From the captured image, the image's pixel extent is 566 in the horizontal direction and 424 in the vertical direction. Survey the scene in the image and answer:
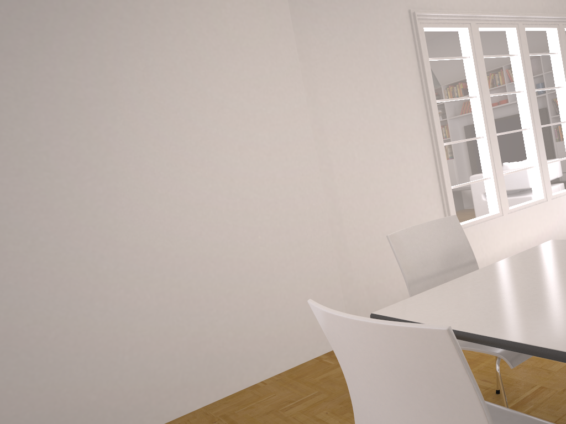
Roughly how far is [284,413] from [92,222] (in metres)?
1.49

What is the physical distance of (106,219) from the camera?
2.73 meters

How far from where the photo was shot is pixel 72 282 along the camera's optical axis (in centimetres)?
262

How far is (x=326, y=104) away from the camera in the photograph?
3810 millimetres

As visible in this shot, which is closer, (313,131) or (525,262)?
(525,262)

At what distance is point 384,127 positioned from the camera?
4.12 metres

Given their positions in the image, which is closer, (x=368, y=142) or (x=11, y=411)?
(x=11, y=411)

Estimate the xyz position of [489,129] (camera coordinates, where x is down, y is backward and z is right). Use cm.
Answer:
(-72, -485, 204)

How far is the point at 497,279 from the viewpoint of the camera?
6.24ft

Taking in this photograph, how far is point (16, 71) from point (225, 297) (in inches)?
67.6

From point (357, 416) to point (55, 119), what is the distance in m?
2.17

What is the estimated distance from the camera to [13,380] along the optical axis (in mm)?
2453

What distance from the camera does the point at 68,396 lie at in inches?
101

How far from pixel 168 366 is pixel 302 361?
946 millimetres

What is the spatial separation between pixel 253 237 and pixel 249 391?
37.8 inches

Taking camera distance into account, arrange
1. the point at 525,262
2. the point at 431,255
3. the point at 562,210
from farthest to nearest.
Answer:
the point at 562,210 > the point at 431,255 > the point at 525,262

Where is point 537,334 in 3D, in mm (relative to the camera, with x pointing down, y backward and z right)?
(357, -1320, 686)

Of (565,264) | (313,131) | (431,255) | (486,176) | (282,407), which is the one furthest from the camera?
(486,176)

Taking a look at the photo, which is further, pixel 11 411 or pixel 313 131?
pixel 313 131

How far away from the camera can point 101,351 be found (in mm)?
2676

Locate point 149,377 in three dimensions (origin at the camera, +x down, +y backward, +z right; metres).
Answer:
(1.00, -2.80, -0.76)

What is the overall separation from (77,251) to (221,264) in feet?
2.79

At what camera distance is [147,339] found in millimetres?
2809
